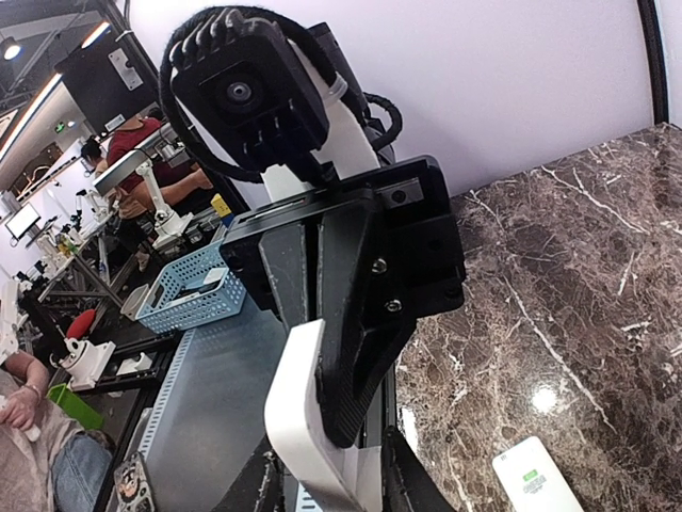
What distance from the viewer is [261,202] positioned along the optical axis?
82.2 centimetres

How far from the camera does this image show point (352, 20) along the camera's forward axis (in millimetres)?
564

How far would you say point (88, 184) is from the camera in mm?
3218

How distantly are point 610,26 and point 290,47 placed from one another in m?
0.82

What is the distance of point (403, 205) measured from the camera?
0.15 m

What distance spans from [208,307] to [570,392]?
0.67m

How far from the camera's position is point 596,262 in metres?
0.42

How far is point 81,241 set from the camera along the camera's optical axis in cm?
277.3

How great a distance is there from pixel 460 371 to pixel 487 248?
9.01 inches

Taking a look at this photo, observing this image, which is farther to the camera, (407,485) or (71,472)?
(71,472)

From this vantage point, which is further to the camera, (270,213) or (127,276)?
(127,276)

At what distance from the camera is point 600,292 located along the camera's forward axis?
1.269 feet

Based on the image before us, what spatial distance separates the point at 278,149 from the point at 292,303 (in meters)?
0.05

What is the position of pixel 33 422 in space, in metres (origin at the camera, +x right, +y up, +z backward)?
(-0.718, -0.400, -0.615)

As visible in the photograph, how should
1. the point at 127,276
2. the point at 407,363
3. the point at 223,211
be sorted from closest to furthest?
1. the point at 407,363
2. the point at 223,211
3. the point at 127,276

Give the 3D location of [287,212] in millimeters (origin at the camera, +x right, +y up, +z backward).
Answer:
(-18, 18, -150)

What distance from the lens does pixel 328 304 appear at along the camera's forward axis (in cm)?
11.0

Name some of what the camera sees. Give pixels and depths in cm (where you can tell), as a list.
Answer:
- blue basket (197, 294)
- plate (297, 416): 6.9 cm
